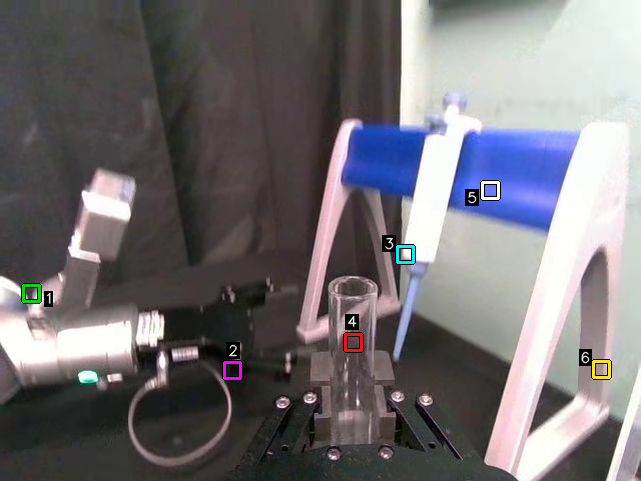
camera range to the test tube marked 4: 13.8 cm
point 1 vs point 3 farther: point 1
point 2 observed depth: 33.4 cm
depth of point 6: 34.9 cm
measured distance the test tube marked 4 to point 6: 32.9 cm
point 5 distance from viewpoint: 31.5 cm
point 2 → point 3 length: 17.9 cm
